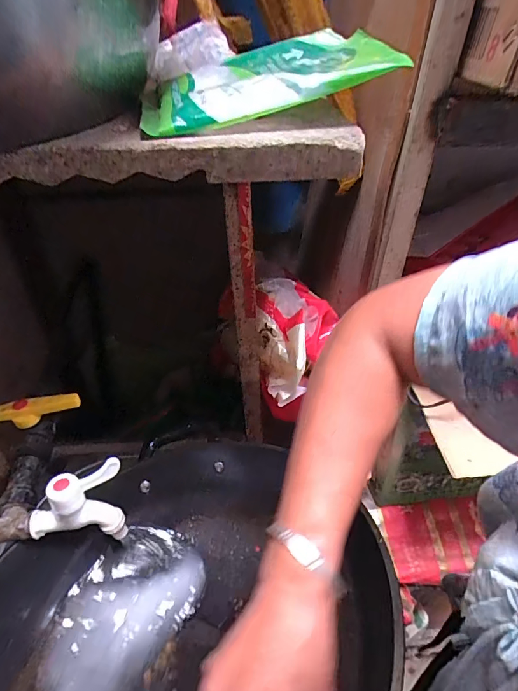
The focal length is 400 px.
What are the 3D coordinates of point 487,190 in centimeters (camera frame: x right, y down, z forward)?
(44.0, -29.9, 76.9)

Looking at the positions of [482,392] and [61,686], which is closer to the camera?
[482,392]

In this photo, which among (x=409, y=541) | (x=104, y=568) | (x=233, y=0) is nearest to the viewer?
(x=104, y=568)

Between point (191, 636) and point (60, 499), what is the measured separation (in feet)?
0.57

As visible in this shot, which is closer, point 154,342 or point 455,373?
point 455,373

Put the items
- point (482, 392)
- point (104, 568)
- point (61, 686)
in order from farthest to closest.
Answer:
point (104, 568) > point (61, 686) > point (482, 392)

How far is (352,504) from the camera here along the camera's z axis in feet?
0.87

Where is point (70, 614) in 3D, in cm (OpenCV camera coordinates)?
(-18.0, 25.7, 37.9)

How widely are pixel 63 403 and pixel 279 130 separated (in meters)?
0.36

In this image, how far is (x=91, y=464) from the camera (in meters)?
0.63

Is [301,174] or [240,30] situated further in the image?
[240,30]

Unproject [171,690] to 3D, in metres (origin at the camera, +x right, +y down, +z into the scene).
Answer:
(-0.073, 0.286, 0.331)

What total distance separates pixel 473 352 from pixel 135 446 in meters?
0.56

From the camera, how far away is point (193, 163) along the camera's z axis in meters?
0.26

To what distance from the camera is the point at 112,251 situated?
82.1 cm

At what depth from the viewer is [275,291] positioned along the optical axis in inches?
25.08

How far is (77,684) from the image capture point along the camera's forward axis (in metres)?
0.34

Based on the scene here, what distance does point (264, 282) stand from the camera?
0.66 m

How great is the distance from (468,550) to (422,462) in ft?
0.58

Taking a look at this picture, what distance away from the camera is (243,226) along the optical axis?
43.4cm

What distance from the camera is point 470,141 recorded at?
15.06 inches

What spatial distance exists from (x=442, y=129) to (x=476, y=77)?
0.04m

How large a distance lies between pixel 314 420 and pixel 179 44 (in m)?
0.41
